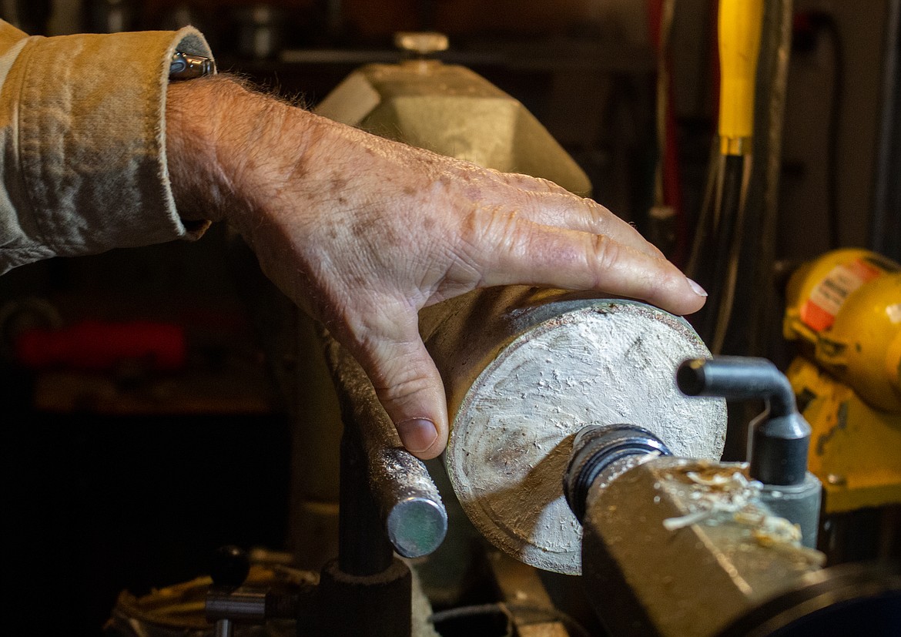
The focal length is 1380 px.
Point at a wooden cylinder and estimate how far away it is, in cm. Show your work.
Location: (555, 397)
Opposite edges: (450, 476), (682, 319)
Apparent size = sqrt((682 - 450)^2 + (476 - 319)^2) = 280 px
Real size: about 10.5 cm
Depth = focal length * real size / apparent size = 1380 * 10.5 / 280 = 51.8 cm
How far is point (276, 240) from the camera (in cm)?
54.1
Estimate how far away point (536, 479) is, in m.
0.52
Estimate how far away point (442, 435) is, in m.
0.52
